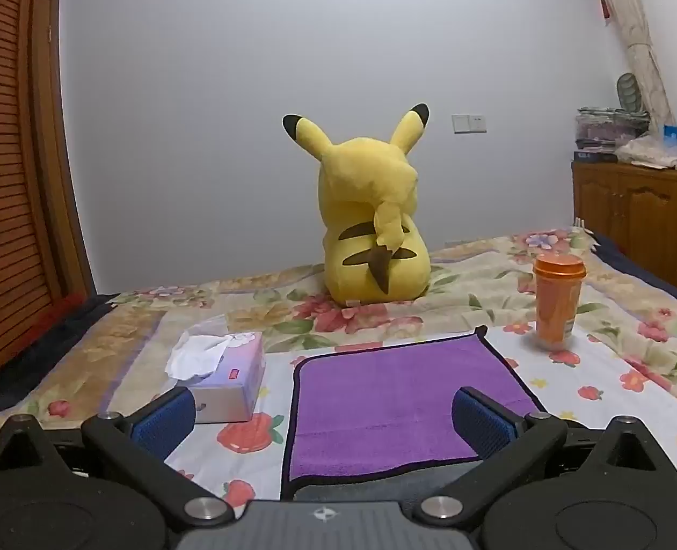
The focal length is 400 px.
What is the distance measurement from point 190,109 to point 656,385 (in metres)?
1.89

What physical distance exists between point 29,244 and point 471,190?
1.79 metres

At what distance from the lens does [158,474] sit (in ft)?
0.22

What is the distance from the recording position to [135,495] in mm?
57

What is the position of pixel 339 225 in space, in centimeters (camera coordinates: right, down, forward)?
(0.3, -10.8, 86.4)

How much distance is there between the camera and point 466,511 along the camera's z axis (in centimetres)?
5.7

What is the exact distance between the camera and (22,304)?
2.211 ft

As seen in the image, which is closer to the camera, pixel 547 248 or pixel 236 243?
pixel 547 248

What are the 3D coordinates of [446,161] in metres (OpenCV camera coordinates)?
(0.512, -0.538, 1.792)

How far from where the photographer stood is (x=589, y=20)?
5.154ft

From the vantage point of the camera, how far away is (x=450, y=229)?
6.188 ft

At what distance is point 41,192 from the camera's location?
76.3cm

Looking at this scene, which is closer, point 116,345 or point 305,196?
point 116,345

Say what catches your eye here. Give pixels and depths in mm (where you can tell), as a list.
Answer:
- orange cup [558,302]: 507 mm
- flowered bed [618,410]
- tissue box [229,380]: 444 mm
- purple towel [393,399]: 466 mm

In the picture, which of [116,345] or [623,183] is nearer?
[116,345]

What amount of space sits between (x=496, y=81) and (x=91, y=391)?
200.1 cm

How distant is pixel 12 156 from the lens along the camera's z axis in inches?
25.85

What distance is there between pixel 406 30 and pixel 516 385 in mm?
1732
